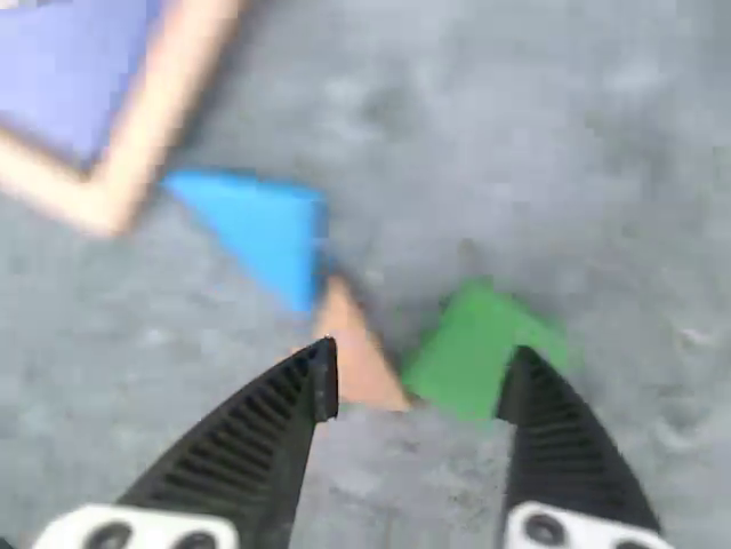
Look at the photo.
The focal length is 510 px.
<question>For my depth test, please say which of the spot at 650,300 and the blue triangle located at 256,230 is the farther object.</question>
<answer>spot at 650,300</answer>
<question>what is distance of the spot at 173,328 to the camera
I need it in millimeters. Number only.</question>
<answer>143</answer>
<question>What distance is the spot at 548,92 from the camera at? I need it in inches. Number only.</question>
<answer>4.8</answer>
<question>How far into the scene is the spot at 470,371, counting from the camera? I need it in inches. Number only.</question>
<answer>5.6</answer>
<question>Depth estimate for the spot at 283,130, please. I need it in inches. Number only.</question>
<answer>4.9</answer>
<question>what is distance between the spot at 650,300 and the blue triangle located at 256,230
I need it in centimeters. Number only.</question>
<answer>11.0</answer>
